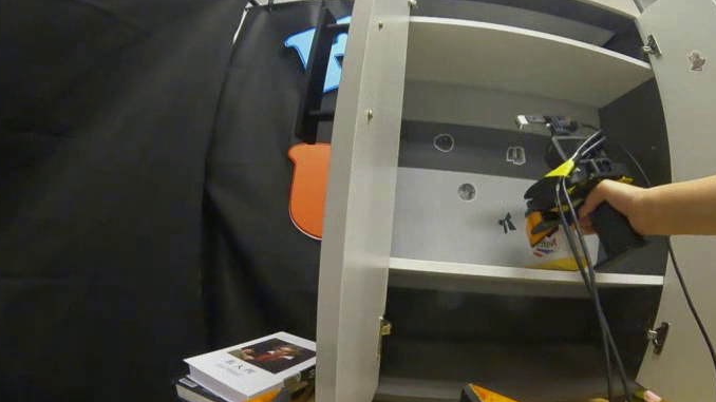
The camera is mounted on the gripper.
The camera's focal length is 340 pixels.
(1) What's the distance between the tall white shoe cabinet at [505, 64] and point [450, 172] in millimetres?
Solution: I get 292 mm.
(2) If you measured straight from point [579, 364] to point [298, 292] with a ruler, what would you get in millimetres?
Solution: Around 688 mm, point to point.
(3) Tell me the distance between the camera and the tall white shoe cabinet at [505, 64]. Answer in millimetres.
Solution: 593 mm or so.
(4) Compare point [450, 172] with point [579, 364]: which one is closer to the camera?
Solution: Closer: point [579, 364]
(5) How far is point [298, 292] from where the picture was taken in millimetres?
Solution: Close to 830 mm.
(6) Measure how far point [583, 82] and point [408, 398] are from each other. Answer in millimetres.
Solution: Just about 769 mm.
(7) Which is the more distant of point [408, 398] and point [583, 82]?
Solution: point [583, 82]
(8) Where along the depth axis is point [466, 302], counting from the camera in millimetres?
Solution: About 670 mm.
